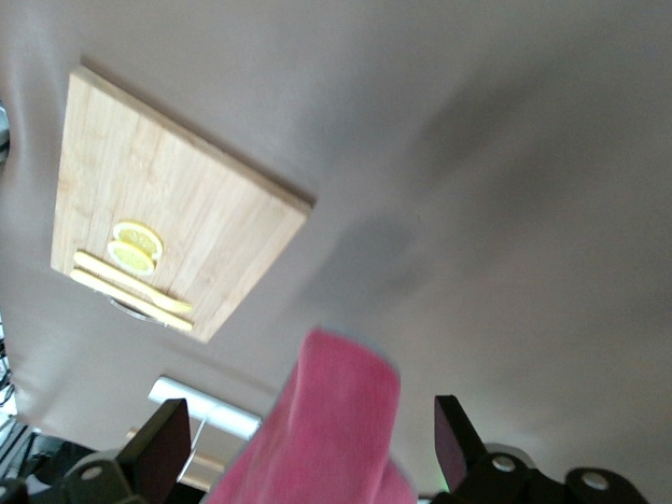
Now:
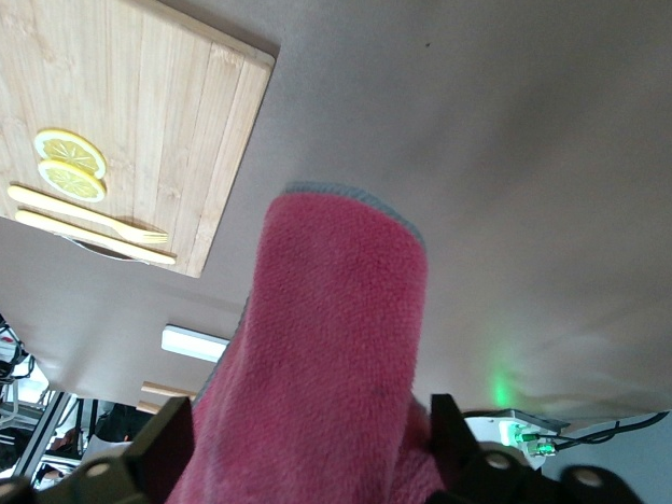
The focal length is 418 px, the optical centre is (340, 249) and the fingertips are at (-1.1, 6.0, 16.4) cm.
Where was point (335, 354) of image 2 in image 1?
[346, 439]
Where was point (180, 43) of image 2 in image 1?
[249, 191]
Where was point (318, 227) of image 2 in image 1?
[339, 359]
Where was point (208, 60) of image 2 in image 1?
[266, 204]
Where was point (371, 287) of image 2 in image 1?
[368, 401]
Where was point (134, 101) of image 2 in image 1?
[202, 217]
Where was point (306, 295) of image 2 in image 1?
[330, 401]
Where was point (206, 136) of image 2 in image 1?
[248, 246]
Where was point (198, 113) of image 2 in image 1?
[248, 232]
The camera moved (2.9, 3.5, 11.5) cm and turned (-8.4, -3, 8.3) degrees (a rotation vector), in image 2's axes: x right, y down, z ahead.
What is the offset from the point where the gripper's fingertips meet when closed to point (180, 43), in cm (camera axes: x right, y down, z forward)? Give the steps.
Match in image 1: (249, 191)
Lens distortion: small
Corrected for the turn = (249, 191) rotated by (8.4, 3, -8.3) degrees = (257, 141)
Disparity in y = 141 − 43 = 98 px
Pixels from centre = 141 − 249 = -108 px
Depth = (focal length × move down − pixels from centre × move ahead) / disparity = (418 × 3.5 − (-108) × 11.5) / 98 = (1463 − (-1242)) / 98 = 2705 / 98 = 27.6 cm
Right of the camera ≈ -10.7 cm
Down from the camera ≈ -13.7 cm
Offset = (right, down, depth) − fingertips = (-10.7, -13.7, 27.6) − (-1.1, 6.0, 16.4) = (-9.6, -19.7, 11.2) cm
Between the fingers? no
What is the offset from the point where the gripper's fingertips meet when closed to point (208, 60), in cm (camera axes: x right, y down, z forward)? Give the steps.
Match in image 1: (266, 204)
Lens distortion: small
Corrected for the turn = (266, 204) rotated by (8.4, 3, -8.3) degrees = (277, 151)
Disparity in y = 151 − 60 = 91 px
Pixels from centre = 151 − 249 = -98 px
Depth = (focal length × move down − pixels from centre × move ahead) / disparity = (418 × 3.5 − (-98) × 11.5) / 91 = (1463 − (-1127)) / 91 = 2590 / 91 = 28.5 cm
Right of the camera ≈ -9.1 cm
Down from the camera ≈ -13.0 cm
Offset = (right, down, depth) − fingertips = (-9.1, -13.0, 28.5) − (-1.1, 6.0, 16.4) = (-8.0, -19.0, 12.1) cm
Between the fingers? no
